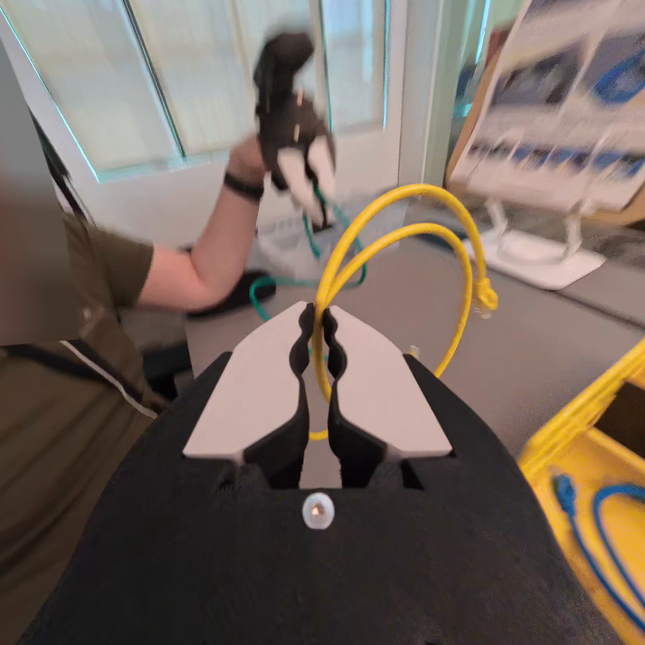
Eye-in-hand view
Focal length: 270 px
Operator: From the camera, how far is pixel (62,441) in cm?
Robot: Somewhere near 27 centimeters.
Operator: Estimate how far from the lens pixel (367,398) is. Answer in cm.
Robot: It's about 8 centimeters away.
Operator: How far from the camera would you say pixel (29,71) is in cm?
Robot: It's roughly 181 centimeters from the lens.
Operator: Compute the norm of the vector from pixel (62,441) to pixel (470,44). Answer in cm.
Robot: 492 centimeters or so.
